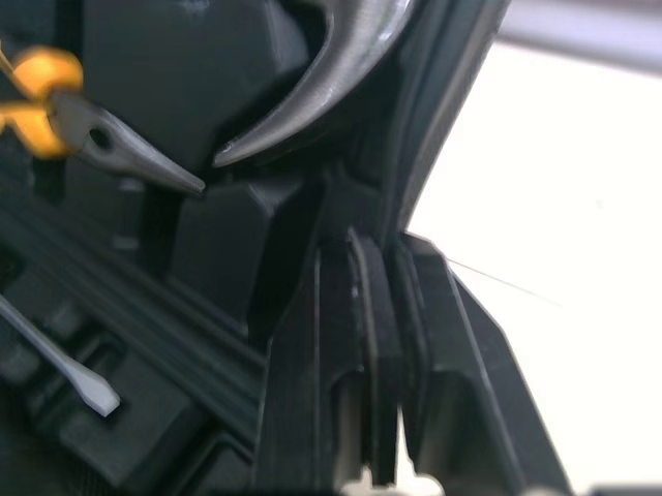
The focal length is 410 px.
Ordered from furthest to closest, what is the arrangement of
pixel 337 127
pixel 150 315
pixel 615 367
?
pixel 615 367 → pixel 150 315 → pixel 337 127

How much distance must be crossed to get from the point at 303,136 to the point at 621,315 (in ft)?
0.55

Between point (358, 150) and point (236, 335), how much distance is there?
2.22 inches

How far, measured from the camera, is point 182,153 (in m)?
0.10

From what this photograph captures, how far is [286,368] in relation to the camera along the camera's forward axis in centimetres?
6.0

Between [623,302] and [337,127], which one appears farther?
[623,302]

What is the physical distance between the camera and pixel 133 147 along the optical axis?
99 millimetres

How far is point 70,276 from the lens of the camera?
13.1 centimetres

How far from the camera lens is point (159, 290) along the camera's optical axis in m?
0.12

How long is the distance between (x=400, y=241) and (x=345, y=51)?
0.04 m

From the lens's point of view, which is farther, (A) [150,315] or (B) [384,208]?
(A) [150,315]

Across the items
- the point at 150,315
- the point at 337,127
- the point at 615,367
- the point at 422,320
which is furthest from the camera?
the point at 615,367

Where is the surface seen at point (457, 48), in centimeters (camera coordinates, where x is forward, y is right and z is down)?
(7.3, 2.3, -3.7)

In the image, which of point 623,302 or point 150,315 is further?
point 623,302

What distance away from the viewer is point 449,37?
0.240ft

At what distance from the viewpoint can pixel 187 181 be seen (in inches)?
3.85

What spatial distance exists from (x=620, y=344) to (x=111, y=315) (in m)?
0.19

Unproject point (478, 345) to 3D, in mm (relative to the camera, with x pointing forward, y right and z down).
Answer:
(61, 22, 15)

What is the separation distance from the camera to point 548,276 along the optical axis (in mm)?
193

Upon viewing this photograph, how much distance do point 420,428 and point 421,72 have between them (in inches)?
2.45

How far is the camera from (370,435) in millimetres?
61

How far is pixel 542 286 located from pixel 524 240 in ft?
0.10

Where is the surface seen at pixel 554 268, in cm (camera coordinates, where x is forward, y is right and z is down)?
(19.6, 10.9, 0.9)
